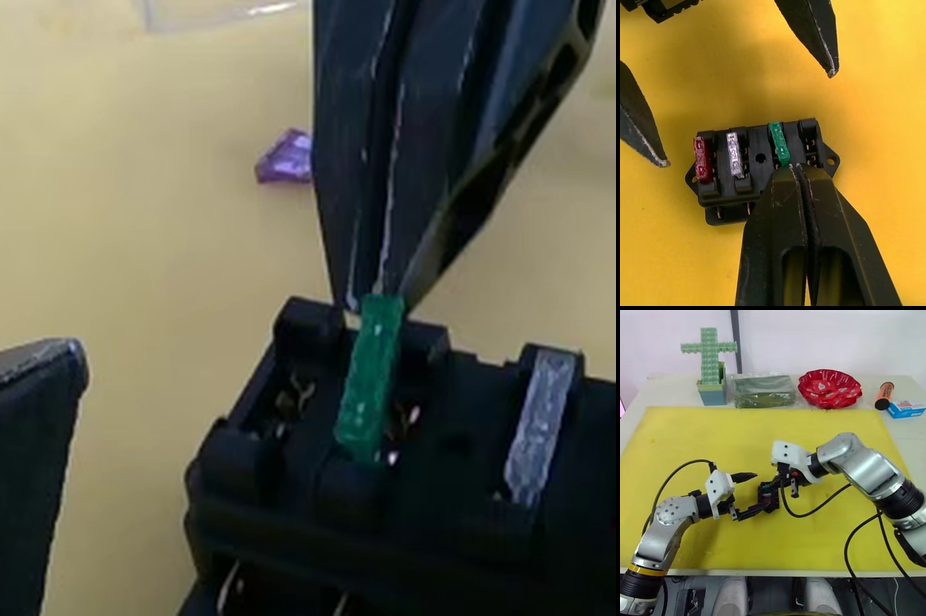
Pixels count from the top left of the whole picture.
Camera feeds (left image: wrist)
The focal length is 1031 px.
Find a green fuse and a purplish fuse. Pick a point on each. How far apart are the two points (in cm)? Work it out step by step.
Green fuse: pixel (370, 381), depth: about 12.6 cm
Purplish fuse: pixel (284, 156), depth: about 23.2 cm
Gap across the image: about 4.5 cm
Depth gap = 23.2 - 12.6 = 10.6 cm
Straight-line distance = sqrt(gap across the image^2 + depth gap^2) = sqrt(4.5^2 + 10.6^2) = 11.5 cm
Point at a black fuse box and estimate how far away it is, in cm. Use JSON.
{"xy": [464, 551], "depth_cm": 11.8}
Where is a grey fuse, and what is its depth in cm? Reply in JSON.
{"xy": [541, 426], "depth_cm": 12.3}
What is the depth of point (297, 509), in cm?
12.6
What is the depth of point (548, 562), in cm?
11.6
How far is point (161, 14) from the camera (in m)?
0.288
